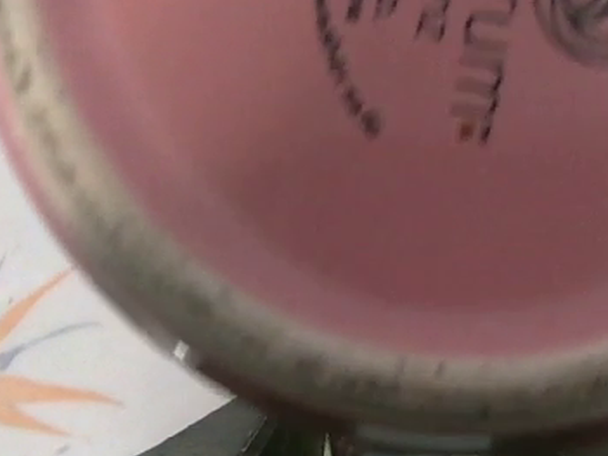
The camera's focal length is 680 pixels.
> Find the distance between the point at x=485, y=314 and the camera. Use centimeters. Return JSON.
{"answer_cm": 5.2}
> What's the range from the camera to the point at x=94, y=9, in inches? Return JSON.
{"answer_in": 2.2}
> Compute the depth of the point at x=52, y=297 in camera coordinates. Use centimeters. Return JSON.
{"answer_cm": 18.7}
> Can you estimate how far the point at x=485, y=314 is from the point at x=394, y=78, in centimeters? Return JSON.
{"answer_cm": 2.0}
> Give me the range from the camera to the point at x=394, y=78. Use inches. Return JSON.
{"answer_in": 2.1}
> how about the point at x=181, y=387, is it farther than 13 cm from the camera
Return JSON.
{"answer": true}
